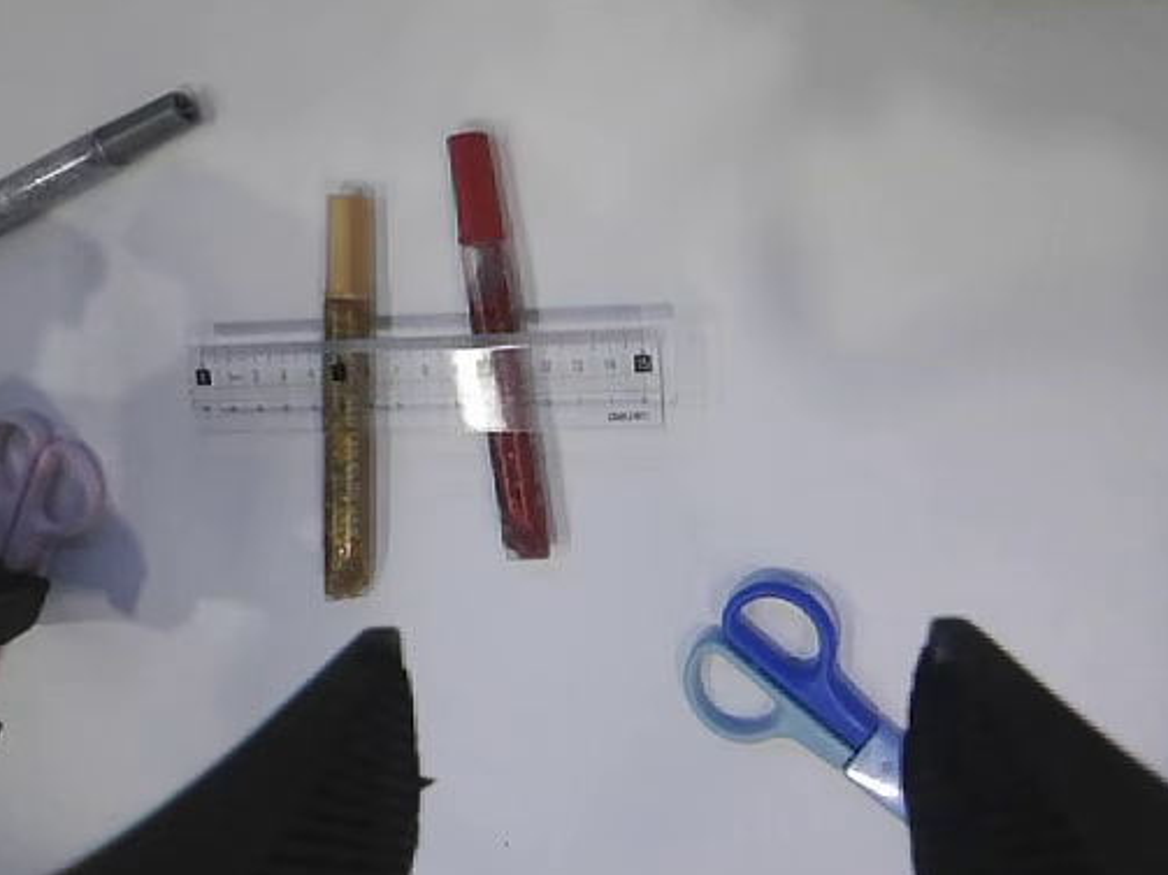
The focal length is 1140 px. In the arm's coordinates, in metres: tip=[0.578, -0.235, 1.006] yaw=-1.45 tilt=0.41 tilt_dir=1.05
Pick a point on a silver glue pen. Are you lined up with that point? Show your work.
Silver glue pen: at (89, 158)
Where the gripper would land: (888, 375)
Gap right in the picture ~ -0.265 m
Gap up in the picture ~ 0.060 m
Picture right, in the arm's axes = (cos(yaw), sin(yaw)) = (cos(-1.45), sin(-1.45)) = (0.121, -0.993)
Picture up, in the arm's axes = (-sin(yaw), cos(yaw)) = (0.993, 0.121)
Move = gap right * picture right + gap up * picture up = -0.265 * (0.121, -0.993) + 0.060 * (0.993, 0.121) = (0.028, 0.270) m
Goal = tip + move = (0.578, -0.235) + (0.028, 0.270) = (0.606, 0.035) m
Length of the move = sqrt(0.028**2 + 0.270**2) = 0.271 m
Lined up (within 0.02 m)? 0.271 >= 0.02, so no
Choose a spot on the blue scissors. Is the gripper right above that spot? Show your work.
Blue scissors: at (823, 709)
Where the gripper would land: (888, 375)
Gap right in the picture ~ -0.014 m
Gap up in the picture ~ -0.097 m
Picture right, in the arm's axes = (cos(yaw), sin(yaw)) = (cos(-1.45), sin(-1.45)) = (0.121, -0.993)
Picture up, in the arm's axes = (-sin(yaw), cos(yaw)) = (0.993, 0.121)
Move = gap right * picture right + gap up * picture up = -0.014 * (0.121, -0.993) + (-0.097) * (0.993, 0.121) = (-0.098, 0.002) m
Goal = tip + move = (0.578, -0.235) + (-0.098, 0.002) = (0.480, -0.233) m
Length of the move = sqrt((-0.098)**2 + 0.002**2) = 0.098 m
Lined up (within 0.02 m)? 0.098 >= 0.02, so no
